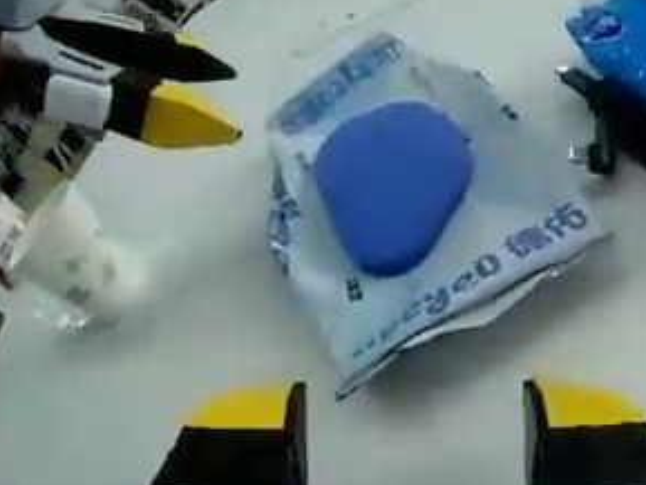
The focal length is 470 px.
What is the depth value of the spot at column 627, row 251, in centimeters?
~13.3 cm
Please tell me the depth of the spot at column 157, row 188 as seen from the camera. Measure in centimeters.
~40.9 cm
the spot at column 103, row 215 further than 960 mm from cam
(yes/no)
no
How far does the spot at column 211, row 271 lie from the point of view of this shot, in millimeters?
~274 mm
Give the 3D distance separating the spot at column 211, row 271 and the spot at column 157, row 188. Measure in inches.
~6.7 in
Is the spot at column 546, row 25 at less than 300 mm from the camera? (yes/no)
yes
